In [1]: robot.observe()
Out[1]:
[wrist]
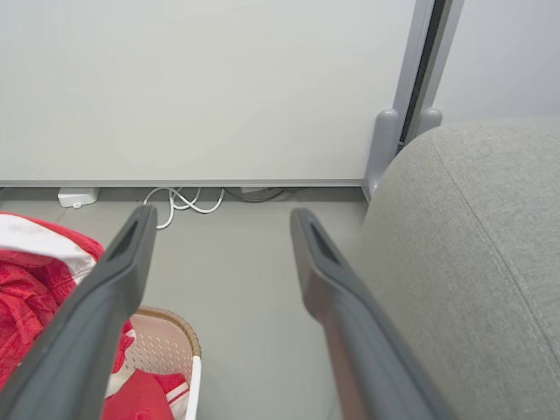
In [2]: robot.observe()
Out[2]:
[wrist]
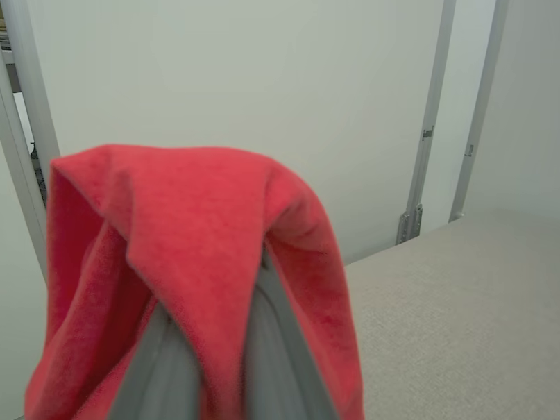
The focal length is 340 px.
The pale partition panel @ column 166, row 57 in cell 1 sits 58.0cm from the camera.
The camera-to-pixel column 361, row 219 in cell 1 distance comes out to 79.6cm.
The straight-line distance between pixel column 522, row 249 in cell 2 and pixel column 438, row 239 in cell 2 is 16.5cm.
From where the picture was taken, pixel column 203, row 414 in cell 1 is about 46.4cm away.
